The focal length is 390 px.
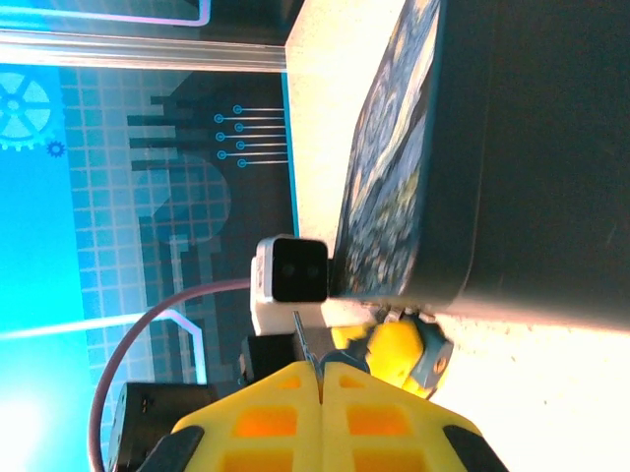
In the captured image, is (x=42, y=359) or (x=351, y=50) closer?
(x=351, y=50)

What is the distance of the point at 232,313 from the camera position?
0.789 metres

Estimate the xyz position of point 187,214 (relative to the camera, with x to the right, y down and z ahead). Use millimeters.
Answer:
(-255, -50, 761)

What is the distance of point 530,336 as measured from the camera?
229 mm

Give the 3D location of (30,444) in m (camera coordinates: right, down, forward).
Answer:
(-0.513, 0.367, 0.684)

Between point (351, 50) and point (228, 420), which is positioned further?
point (351, 50)

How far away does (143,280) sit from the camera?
73.9 centimetres

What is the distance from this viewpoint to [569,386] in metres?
0.205

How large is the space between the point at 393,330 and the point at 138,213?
686mm

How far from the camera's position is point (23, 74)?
0.678m

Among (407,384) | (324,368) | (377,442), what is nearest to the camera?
(377,442)

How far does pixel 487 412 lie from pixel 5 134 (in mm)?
840

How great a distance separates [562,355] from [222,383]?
70.2 centimetres

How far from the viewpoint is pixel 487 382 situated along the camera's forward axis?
267mm

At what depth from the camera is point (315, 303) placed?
0.802 feet

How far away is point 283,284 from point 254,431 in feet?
0.534

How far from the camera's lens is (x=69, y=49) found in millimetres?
681
